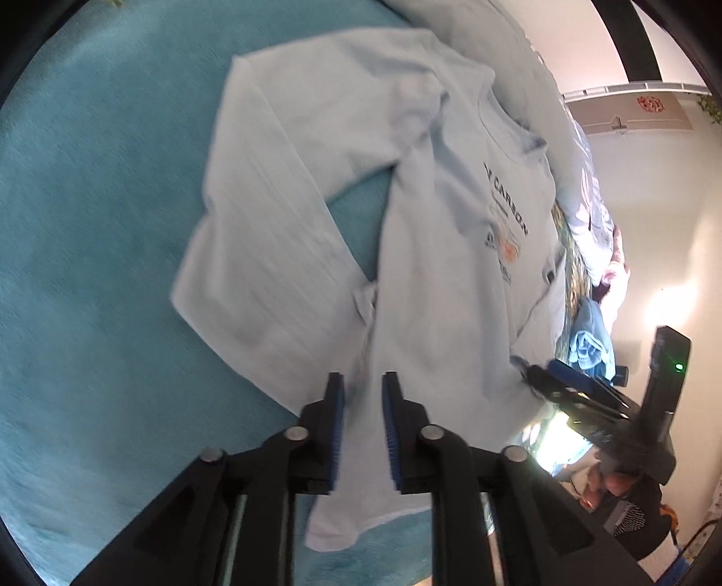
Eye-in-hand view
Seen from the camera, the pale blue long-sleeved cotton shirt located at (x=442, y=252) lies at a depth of 18 centimetres.
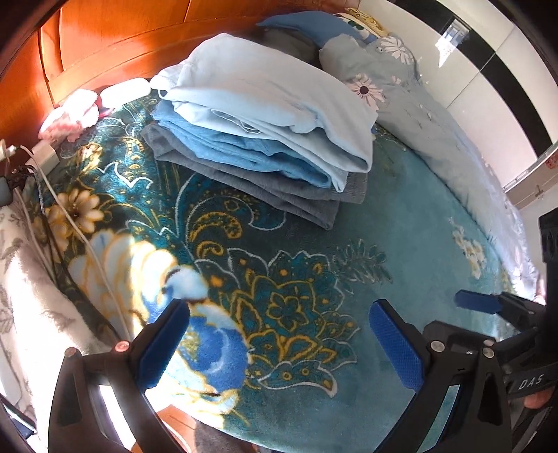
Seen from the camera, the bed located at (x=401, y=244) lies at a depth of 30 centimetres.
